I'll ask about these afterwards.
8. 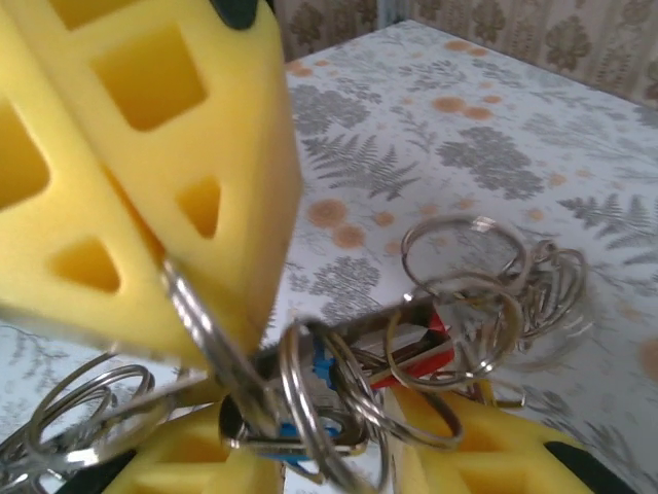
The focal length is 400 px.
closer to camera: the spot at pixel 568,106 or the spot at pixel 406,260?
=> spot at pixel 406,260
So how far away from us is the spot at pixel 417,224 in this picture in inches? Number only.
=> 14.7
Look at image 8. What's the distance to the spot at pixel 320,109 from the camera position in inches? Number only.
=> 21.2
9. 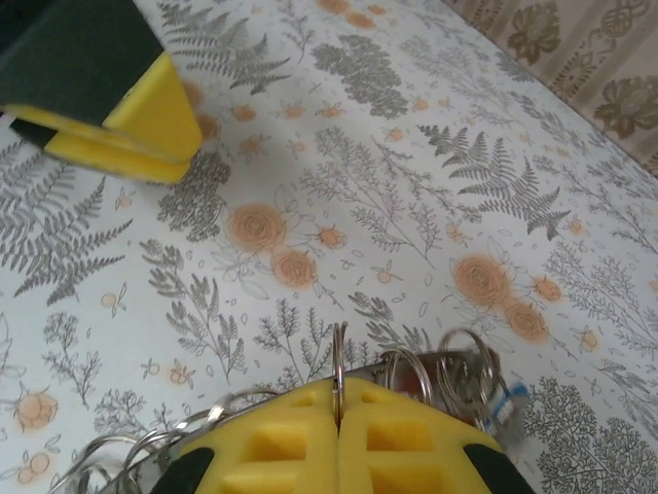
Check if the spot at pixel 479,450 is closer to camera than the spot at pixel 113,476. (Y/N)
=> Y
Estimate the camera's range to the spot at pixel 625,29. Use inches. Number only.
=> 16.4
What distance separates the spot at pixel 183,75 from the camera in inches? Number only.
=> 13.9
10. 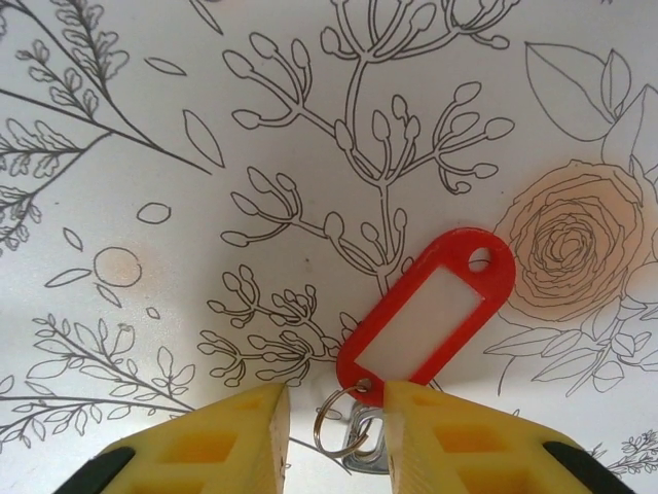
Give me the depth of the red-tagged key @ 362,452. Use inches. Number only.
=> 4.1
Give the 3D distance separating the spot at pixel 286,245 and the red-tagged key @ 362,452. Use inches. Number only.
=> 2.4
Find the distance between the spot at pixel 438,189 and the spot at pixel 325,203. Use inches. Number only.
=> 0.9
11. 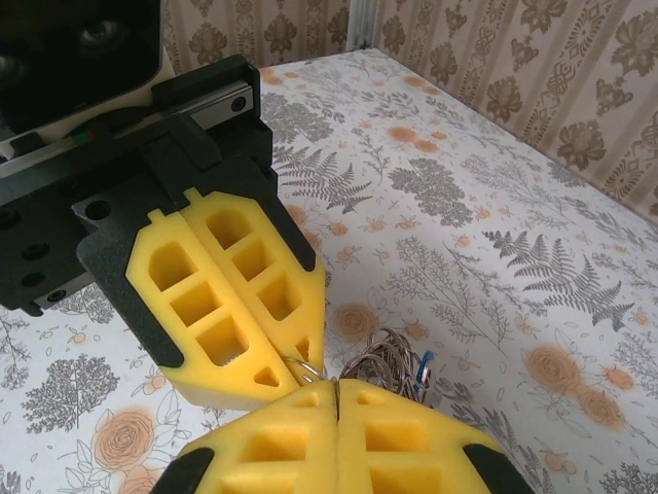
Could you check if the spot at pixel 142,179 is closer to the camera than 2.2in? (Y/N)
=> N
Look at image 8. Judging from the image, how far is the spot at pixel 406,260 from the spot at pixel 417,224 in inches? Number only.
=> 1.8
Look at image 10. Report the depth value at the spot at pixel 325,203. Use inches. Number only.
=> 3.1
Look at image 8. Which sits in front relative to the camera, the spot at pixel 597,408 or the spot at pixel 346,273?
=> spot at pixel 597,408
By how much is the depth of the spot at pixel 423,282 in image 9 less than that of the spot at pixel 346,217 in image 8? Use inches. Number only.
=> 3.8
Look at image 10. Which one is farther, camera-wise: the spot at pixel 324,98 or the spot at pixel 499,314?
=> spot at pixel 499,314
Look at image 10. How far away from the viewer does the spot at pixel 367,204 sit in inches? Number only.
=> 3.2
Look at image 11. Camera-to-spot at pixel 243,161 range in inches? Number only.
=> 4.5
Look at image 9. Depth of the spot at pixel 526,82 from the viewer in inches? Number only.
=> 18.2
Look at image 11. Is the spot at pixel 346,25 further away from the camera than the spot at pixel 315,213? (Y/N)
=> Y
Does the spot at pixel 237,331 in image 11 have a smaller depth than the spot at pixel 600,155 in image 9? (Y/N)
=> Y
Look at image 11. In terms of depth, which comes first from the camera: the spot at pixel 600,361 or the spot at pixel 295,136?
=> spot at pixel 600,361
